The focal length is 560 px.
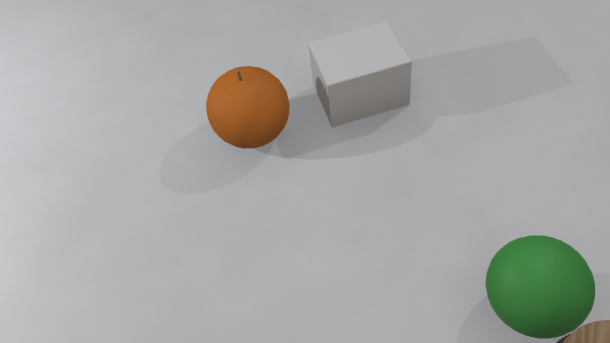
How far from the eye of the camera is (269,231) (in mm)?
457

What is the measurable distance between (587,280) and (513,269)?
4.4 cm

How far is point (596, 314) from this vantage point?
0.39m

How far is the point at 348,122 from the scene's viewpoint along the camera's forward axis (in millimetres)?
516

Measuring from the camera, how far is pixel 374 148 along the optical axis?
1.630 feet

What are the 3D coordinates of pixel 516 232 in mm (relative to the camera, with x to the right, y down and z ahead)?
(163, 47, 432)

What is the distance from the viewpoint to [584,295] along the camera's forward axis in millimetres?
341

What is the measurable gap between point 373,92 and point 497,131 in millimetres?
114

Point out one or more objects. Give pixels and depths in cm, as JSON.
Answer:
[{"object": "ball", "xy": [540, 286], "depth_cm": 34.0}, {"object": "box", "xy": [361, 73], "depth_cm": 47.5}]

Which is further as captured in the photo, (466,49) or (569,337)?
(466,49)

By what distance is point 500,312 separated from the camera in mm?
363

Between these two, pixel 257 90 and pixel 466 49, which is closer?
pixel 257 90

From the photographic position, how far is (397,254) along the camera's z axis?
1.419 ft

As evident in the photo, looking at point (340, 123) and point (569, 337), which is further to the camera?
point (340, 123)

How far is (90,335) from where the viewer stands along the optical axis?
42.1cm

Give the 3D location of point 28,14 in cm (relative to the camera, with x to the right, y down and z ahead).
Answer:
(-33.3, -18.9, 67.6)

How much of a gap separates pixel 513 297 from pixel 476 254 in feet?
0.26

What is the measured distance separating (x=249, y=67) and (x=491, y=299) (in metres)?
0.27
